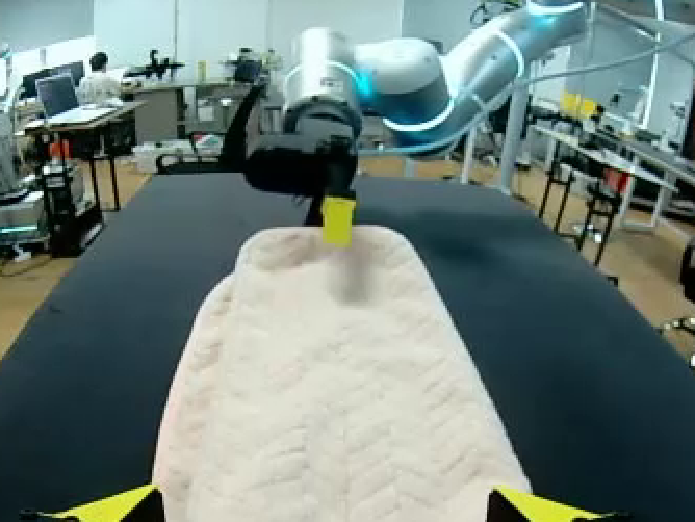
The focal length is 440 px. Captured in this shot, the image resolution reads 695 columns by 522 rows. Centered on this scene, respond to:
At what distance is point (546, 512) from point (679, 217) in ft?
17.586

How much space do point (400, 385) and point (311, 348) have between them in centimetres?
7.0

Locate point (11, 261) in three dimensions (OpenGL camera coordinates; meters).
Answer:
(-1.777, 0.071, -1.861)

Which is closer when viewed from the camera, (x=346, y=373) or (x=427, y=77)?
(x=346, y=373)

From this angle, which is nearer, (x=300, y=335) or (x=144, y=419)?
(x=144, y=419)

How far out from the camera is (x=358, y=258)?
404mm

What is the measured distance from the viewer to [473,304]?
43.4 cm

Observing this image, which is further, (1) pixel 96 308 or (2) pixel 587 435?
(1) pixel 96 308

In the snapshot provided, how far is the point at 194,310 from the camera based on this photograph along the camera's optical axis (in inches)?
14.87

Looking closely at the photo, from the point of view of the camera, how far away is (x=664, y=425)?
0.965 feet

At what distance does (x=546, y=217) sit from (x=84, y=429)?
330.2 cm

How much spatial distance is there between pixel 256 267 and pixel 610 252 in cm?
311.4

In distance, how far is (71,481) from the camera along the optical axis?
201 mm

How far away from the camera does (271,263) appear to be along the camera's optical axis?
1.293ft

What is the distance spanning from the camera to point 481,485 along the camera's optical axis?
0.208 metres

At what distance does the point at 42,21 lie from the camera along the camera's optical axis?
125.14 inches

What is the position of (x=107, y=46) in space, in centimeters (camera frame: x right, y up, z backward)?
(-220.7, 214.7, -340.9)

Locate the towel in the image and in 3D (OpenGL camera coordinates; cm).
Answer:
(333,414), at (-0.8, -9.1, -25.2)
